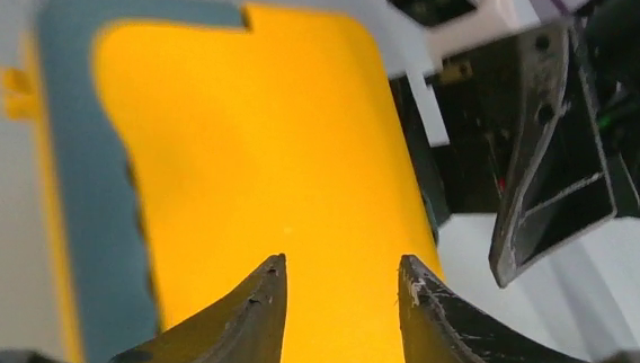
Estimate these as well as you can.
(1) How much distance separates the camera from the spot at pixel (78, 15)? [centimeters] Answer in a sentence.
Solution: Measured from the camera, the spot at pixel (78, 15) is 19.3 cm away.
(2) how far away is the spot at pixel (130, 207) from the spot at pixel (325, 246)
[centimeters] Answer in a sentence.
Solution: The direct distance between the spot at pixel (325, 246) and the spot at pixel (130, 207) works out to 7.8 cm.
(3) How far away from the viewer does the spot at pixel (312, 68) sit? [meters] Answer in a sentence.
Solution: The range from the camera to the spot at pixel (312, 68) is 0.232 m.
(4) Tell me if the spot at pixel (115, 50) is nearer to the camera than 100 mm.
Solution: no
